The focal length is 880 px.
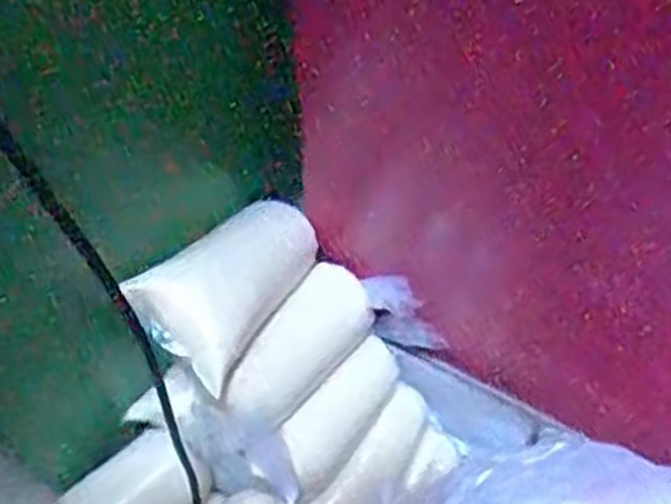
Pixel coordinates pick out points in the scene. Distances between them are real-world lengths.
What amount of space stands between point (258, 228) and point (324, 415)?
5.63 inches

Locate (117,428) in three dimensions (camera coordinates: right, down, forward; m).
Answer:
(-0.149, 0.121, 0.606)

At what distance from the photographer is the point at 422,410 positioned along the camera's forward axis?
705 mm

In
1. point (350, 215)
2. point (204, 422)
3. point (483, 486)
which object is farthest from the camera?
point (350, 215)

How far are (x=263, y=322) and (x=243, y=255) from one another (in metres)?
0.046

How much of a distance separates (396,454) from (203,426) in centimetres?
18.6

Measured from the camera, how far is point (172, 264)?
53.3 centimetres

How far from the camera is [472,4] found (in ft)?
1.702

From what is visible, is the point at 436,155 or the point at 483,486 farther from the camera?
the point at 436,155

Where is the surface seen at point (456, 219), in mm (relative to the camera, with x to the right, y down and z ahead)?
(86, -23, 624)

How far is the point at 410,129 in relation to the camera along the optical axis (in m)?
0.581

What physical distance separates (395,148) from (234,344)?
0.554 feet

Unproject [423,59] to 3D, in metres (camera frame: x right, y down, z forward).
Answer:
(0.055, -0.119, 0.542)

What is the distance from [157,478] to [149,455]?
0.016m

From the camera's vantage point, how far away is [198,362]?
530 mm

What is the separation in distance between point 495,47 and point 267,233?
7.49 inches

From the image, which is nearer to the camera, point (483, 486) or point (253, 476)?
point (483, 486)

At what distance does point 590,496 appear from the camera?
0.478 metres

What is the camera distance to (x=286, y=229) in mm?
601

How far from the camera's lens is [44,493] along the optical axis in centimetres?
58.5

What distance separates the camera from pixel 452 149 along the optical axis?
1.947 feet

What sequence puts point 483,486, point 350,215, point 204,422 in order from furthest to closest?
point 350,215 > point 204,422 > point 483,486
